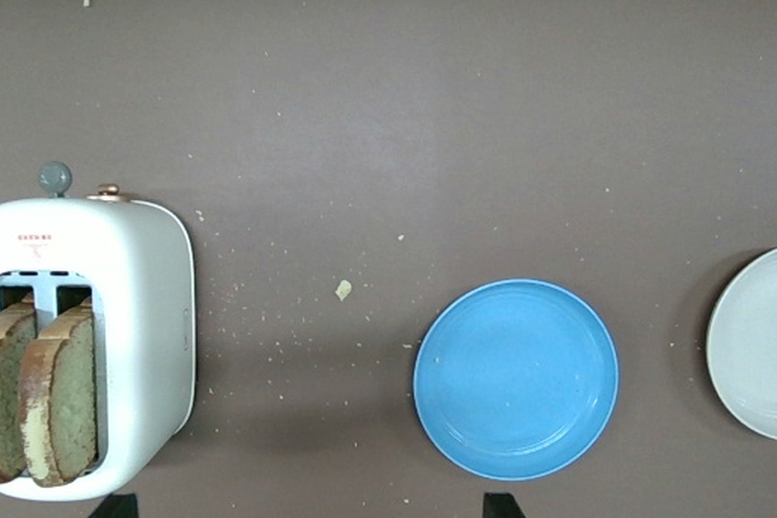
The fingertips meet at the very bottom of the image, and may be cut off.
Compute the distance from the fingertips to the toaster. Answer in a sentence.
The straight-line distance between the gripper tips and the toaster is 30.3 centimetres.
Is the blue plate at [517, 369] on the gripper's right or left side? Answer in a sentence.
To reach the blue plate, the hand has to go right.
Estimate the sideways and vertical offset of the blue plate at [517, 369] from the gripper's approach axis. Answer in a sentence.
The in-plane displacement from the gripper axis to the blue plate at [517, 369] amounts to 17.5 centimetres right and 5.7 centimetres down.
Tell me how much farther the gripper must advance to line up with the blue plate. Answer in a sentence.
The blue plate lies ahead of the gripper tips, along the gripper axis, by 40.8 centimetres.
